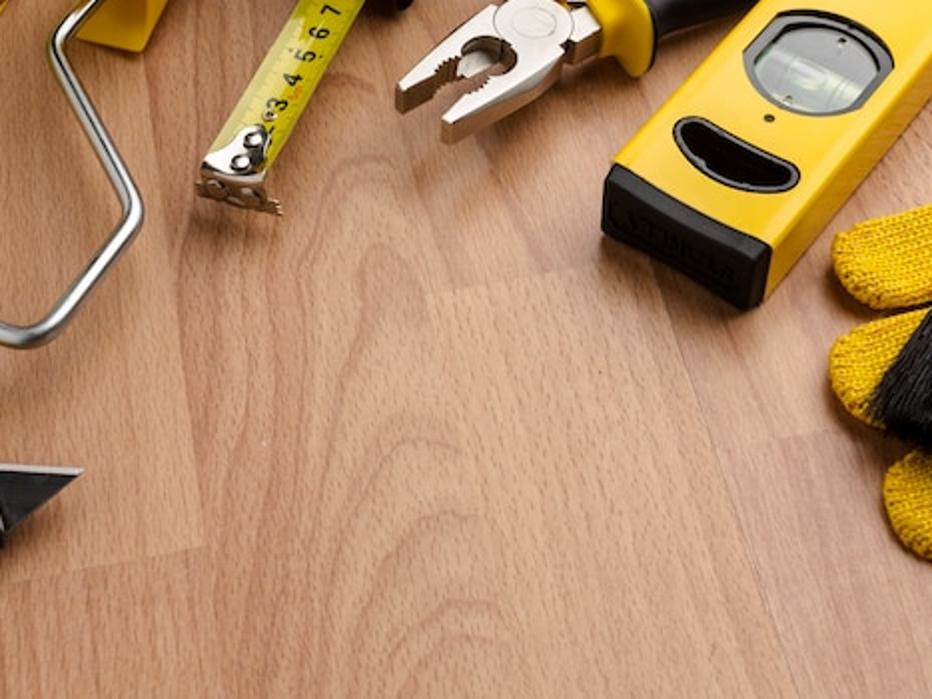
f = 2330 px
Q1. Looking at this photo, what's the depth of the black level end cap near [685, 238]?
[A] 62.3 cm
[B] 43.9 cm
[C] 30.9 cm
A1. [A]

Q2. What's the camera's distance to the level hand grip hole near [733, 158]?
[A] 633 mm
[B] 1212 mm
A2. [A]

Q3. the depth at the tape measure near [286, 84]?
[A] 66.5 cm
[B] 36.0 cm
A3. [A]

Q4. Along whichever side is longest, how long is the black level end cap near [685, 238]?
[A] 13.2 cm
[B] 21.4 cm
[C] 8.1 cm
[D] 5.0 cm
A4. [D]

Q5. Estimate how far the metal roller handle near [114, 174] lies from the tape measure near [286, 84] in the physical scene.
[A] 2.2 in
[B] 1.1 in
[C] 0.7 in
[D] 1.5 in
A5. [A]

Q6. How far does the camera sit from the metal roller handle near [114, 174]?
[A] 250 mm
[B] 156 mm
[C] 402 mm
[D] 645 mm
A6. [D]

